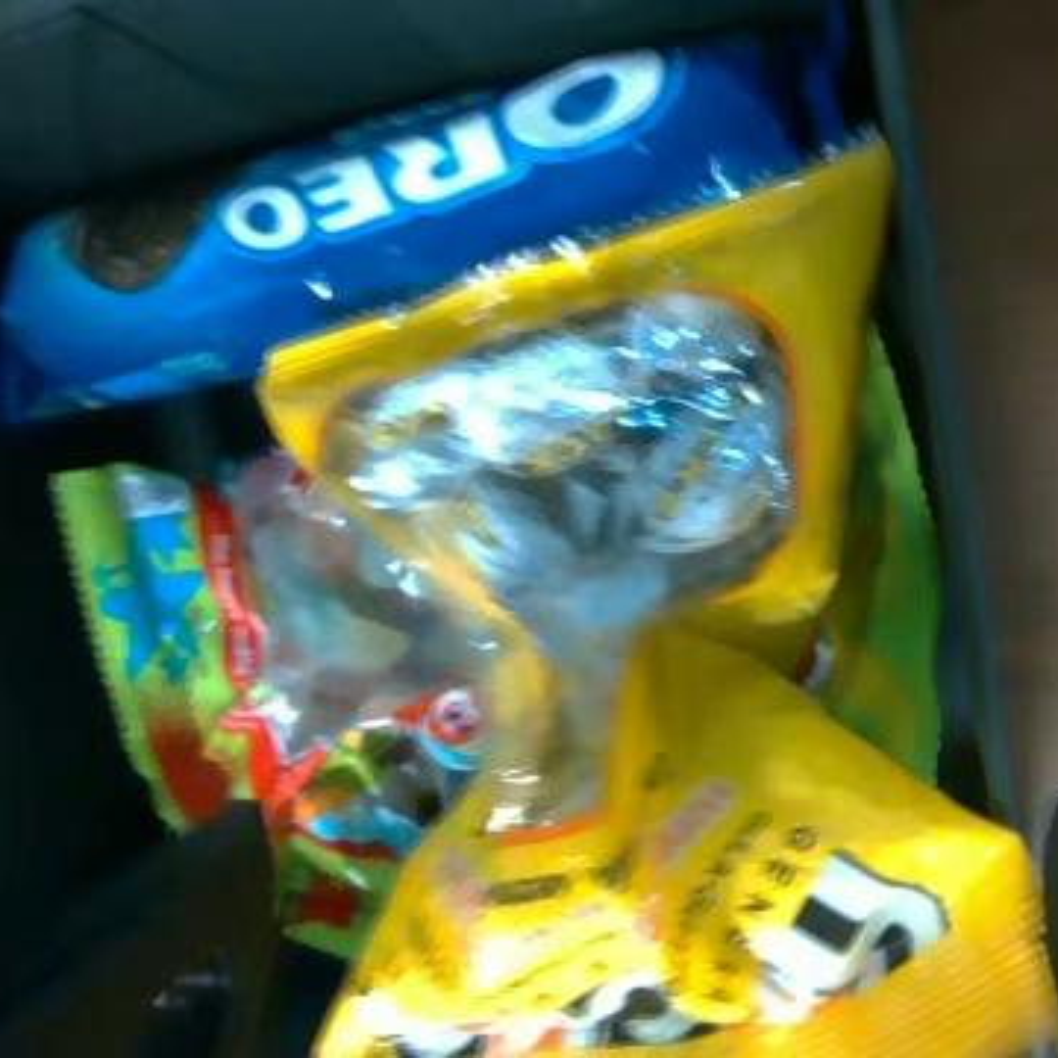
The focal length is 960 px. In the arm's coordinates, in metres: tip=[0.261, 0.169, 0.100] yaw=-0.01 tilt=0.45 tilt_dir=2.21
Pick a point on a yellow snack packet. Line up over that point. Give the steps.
Yellow snack packet: pixel (783, 909)
Where the gripper would land: (744, 731)
Error right in the image ~ 0.008 m
Error up in the image ~ -0.021 m
Image right, in the arm's axes = (cos(yaw), sin(yaw)) = (cos(-0.01), sin(-0.01)) = (1.000, -0.010)
Image up, in the arm's axes = (-sin(yaw), cos(yaw)) = (0.010, 1.000)
Move = error right * image right + error up * image up = 0.008 * (1.000, -0.010) + (-0.021) * (0.010, 1.000) = (0.008, -0.021) m
Target = tip + move = (0.261, 0.169) + (0.008, -0.021) = (0.269, 0.148) m
Length of the move = sqrt(0.008**2 + (-0.021)**2) = 0.022 m
Lined up before the move (within 0.02 m)? 0.022 >= 0.02, so no
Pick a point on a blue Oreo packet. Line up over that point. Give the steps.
Blue Oreo packet: pixel (180, 277)
Where the gripper would land: (744, 731)
Error right in the image ~ -0.114 m
Error up in the image ~ 0.076 m
Image right, in the arm's axes = (cos(yaw), sin(yaw)) = (cos(-0.01), sin(-0.01)) = (1.000, -0.010)
Image up, in the arm's axes = (-sin(yaw), cos(yaw)) = (0.010, 1.000)
Move = error right * image right + error up * image up = -0.114 * (1.000, -0.010) + 0.076 * (0.010, 1.000) = (-0.113, 0.077) m
Target = tip + move = (0.261, 0.169) + (-0.113, 0.077) = (0.148, 0.246) m
Length of the move = sqrt((-0.113)**2 + 0.077**2) = 0.137 m
Lined up before the move (within 0.02 m)? 0.137 >= 0.02, so no
